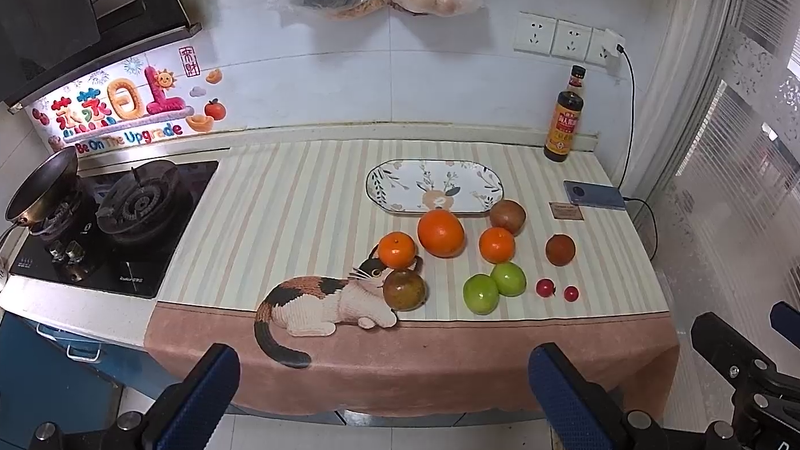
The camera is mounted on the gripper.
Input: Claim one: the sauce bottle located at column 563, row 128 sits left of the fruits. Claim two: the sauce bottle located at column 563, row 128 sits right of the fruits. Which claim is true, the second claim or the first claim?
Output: the second claim
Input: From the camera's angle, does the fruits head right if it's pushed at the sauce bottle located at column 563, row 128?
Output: yes
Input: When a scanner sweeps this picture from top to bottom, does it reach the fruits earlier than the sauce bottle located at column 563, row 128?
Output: no
